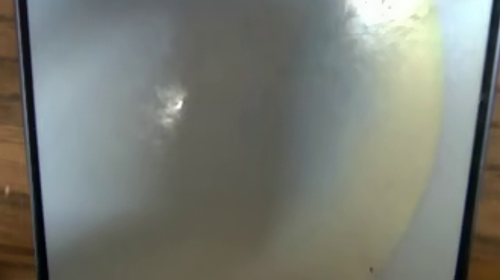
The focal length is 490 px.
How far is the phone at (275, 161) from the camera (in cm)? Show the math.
Real span ~ 8.3 cm
Edge pixels: (29, 161), (481, 161)
Span in the image = 481 - 29 = 452 px
Depth = focal length * real span / span in the image = 490 * 8.3 / 452 = 9.0 cm
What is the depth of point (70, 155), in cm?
9.0
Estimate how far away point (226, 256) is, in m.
0.095
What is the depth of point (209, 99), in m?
0.087
